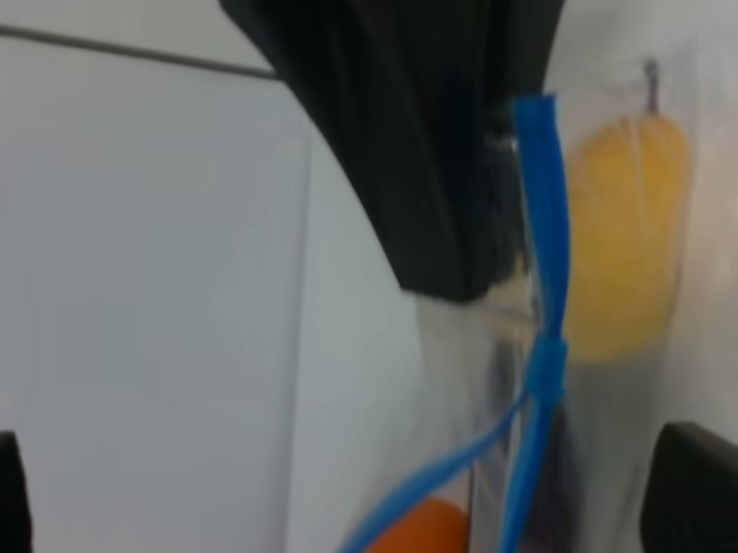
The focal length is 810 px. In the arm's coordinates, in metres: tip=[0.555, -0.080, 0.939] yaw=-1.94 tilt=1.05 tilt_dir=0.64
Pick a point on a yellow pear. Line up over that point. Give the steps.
Yellow pear: pixel (629, 169)
Spot straight below the gripper: right of the image
Error right in the image ≈ -0.062 m
Error up in the image ≈ 0.079 m
Image right, in the arm's axes = (cos(yaw), sin(yaw)) = (cos(-1.94), sin(-1.94)) = (-0.361, -0.933)
Image up, in the arm's axes = (-sin(yaw), cos(yaw)) = (0.933, -0.361)
Move = error right · image right + error up · image up = -0.062 · (-0.361, -0.933) + 0.079 · (0.933, -0.361) = (0.096, 0.029) m
New position = tip + move = (0.555, -0.080) + (0.096, 0.029) = (0.651, -0.051) m
Length of the move = √(0.096² + 0.029²) = 0.100 m
Lined up to begin with (within 0.02 m)? 0.100 ≥ 0.02, so no
